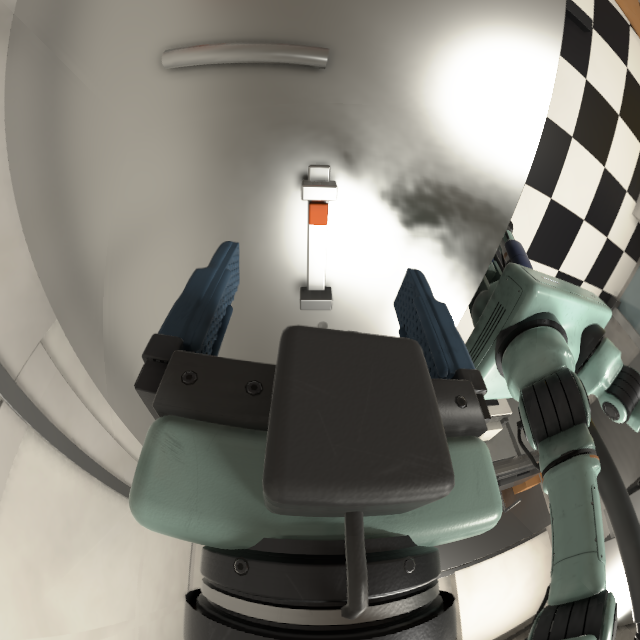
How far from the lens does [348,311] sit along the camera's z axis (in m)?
0.342

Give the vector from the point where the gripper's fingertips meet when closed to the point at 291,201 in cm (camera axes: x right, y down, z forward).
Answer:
(-2.9, -8.8, 9.3)

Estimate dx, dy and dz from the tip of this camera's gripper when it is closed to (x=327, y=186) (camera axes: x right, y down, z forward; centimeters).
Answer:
(0.5, -8.8, 6.3)

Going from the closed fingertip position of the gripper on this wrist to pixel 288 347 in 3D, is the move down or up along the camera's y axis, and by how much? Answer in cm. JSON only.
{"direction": "down", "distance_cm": 3.2}

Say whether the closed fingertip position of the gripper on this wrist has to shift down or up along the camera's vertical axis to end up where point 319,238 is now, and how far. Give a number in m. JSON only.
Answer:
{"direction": "up", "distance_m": 0.055}

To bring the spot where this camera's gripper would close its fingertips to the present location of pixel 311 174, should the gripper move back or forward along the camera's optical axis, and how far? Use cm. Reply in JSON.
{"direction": "forward", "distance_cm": 6.9}

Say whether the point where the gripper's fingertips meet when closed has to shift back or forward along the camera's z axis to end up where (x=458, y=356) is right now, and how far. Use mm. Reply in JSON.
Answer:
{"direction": "back", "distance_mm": 53}

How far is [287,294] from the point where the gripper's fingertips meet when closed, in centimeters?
17.1

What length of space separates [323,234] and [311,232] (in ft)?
0.040

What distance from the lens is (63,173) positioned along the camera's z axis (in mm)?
189

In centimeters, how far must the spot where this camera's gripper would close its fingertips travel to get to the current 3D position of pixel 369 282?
16.9

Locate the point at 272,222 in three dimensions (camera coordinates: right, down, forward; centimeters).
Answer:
(-4.8, -9.8, 26.3)

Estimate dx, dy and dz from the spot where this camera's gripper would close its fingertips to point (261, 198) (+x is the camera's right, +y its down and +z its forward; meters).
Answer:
(-0.058, -0.091, 0.089)

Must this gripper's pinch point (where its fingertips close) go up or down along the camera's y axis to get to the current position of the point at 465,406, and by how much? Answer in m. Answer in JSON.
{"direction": "down", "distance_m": 0.053}

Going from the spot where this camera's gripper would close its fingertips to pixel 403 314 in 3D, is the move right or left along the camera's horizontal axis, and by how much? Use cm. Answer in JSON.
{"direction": "right", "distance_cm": 4.6}

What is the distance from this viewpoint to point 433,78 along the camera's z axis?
0.543 ft

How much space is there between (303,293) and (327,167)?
13.7 cm

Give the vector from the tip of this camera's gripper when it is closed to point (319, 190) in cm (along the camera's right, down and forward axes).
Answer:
(-0.2, -8.5, 6.5)

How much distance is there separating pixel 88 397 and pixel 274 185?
658 millimetres

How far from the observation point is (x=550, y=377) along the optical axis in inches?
11.88
